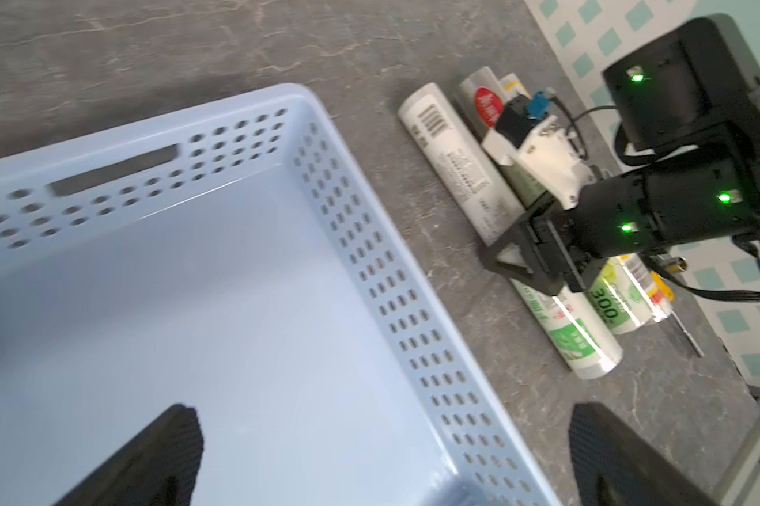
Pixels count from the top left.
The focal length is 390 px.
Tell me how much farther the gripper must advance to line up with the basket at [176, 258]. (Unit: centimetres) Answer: Something like 16.5 centimetres.
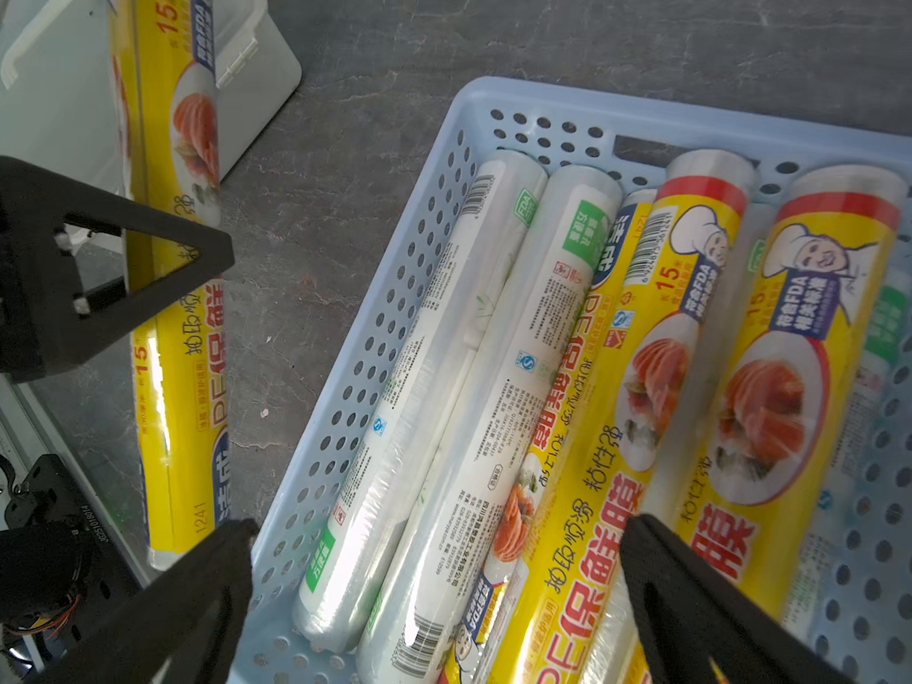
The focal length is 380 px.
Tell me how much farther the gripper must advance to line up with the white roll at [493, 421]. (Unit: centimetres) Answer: Something like 10.9 centimetres.
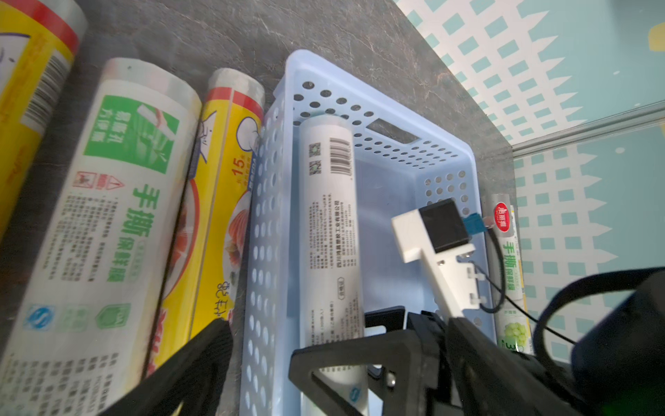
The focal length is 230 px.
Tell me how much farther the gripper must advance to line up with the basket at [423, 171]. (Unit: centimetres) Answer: Something like 24.5 centimetres.
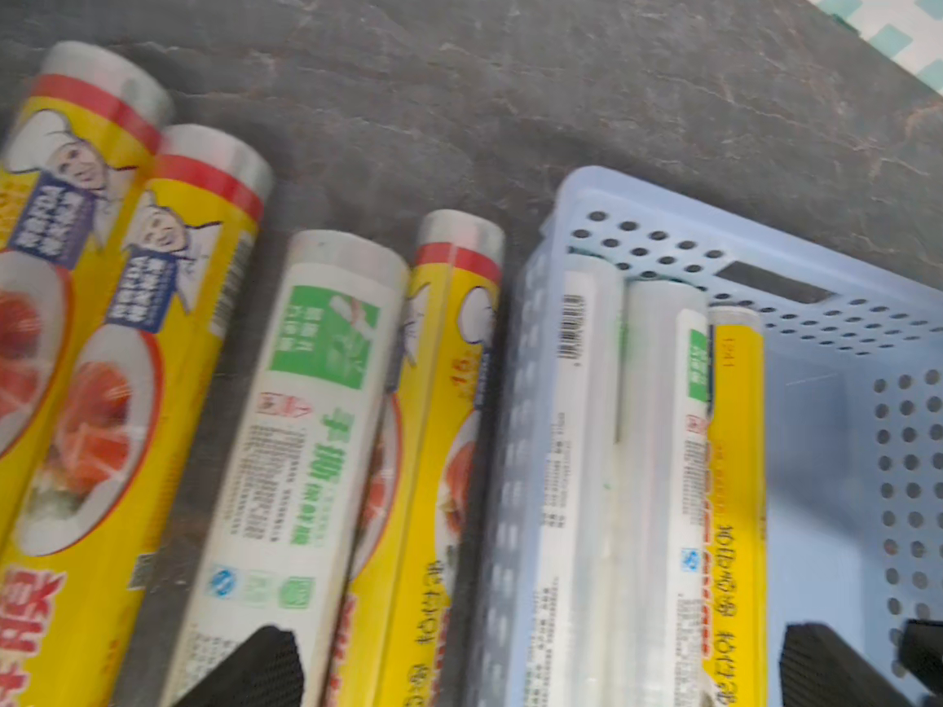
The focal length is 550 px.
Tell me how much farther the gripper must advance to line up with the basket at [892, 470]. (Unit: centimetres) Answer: Something like 19.2 centimetres.
